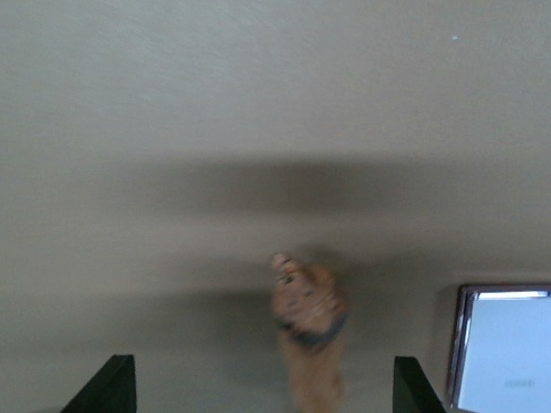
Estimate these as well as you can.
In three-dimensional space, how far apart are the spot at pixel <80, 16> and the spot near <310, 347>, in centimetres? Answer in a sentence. It's about 19.1 centimeters.
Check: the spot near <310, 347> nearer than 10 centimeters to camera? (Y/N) N
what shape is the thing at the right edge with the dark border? rectangular, with rounded corners
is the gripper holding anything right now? no, it looks open and empty
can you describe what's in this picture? a blurry orange-brown animal-like figure with dark markings is on a plain greyish surface between two dark gripper fingers, with a dark-framed pale blue panel at the right edge.
